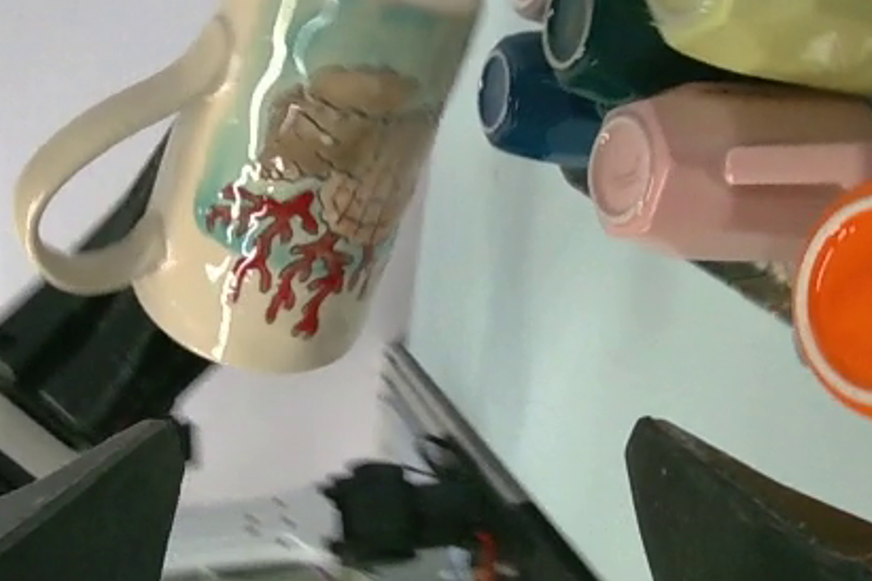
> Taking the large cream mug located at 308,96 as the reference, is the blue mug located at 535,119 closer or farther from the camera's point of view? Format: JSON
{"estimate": "farther"}
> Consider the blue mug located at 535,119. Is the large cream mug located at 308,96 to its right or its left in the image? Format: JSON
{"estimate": "left"}
